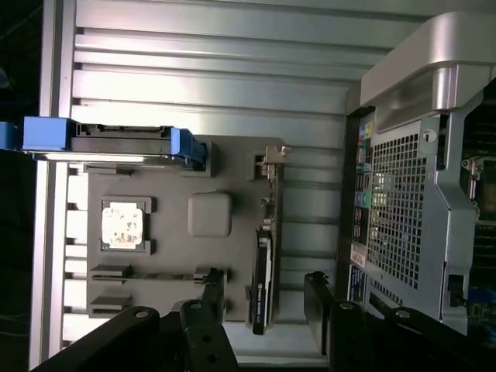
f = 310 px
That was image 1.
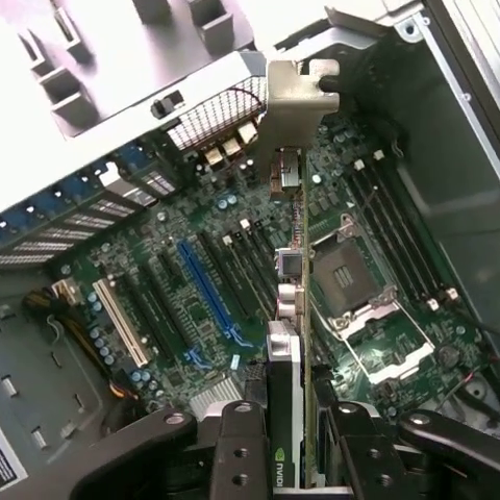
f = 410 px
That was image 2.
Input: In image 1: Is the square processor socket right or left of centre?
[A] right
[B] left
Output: B
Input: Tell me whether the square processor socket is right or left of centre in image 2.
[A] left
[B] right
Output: B
